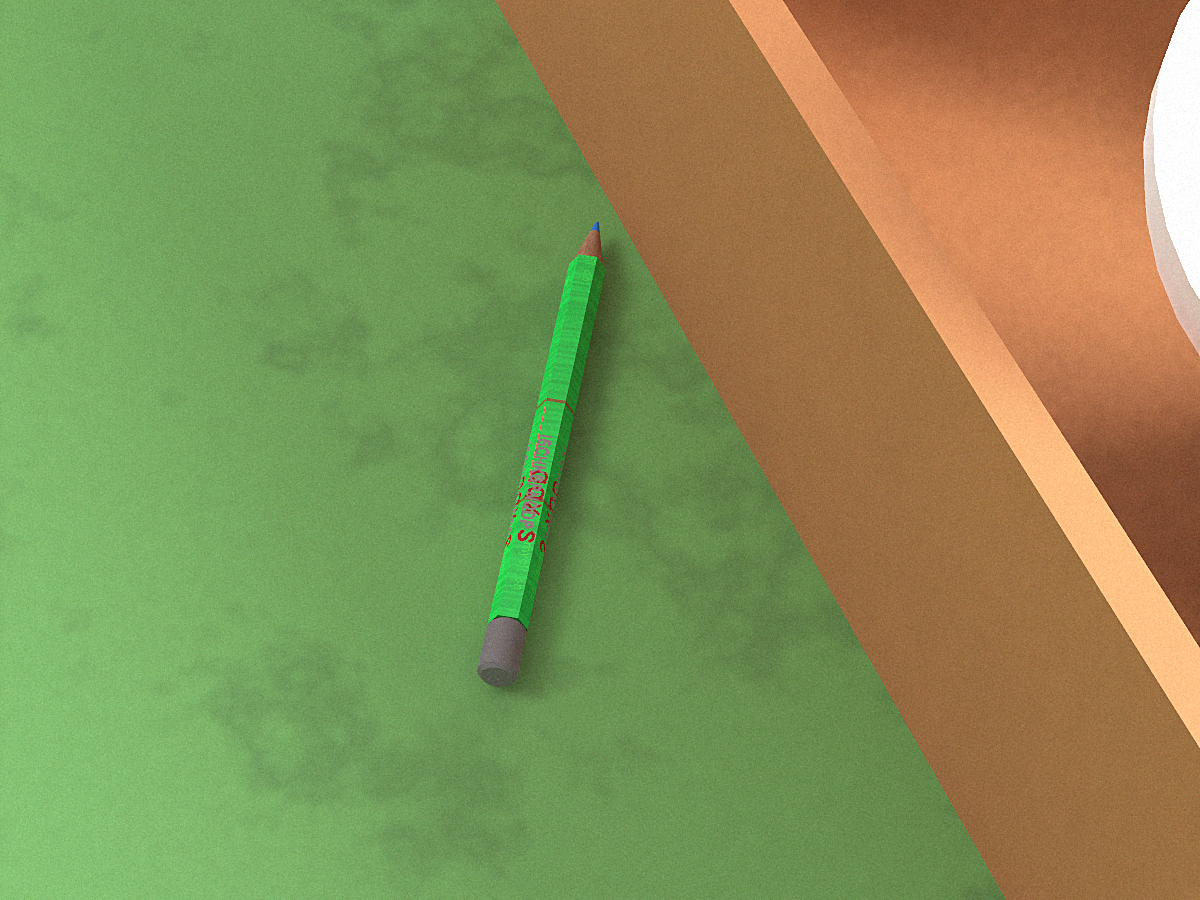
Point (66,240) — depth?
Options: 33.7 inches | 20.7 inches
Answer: 33.7 inches
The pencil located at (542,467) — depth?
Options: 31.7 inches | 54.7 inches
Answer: 31.7 inches
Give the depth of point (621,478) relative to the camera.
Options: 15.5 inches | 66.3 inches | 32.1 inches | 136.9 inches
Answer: 32.1 inches
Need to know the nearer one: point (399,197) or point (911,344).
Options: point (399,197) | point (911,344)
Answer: point (911,344)
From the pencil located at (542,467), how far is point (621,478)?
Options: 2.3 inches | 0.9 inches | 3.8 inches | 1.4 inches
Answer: 0.9 inches
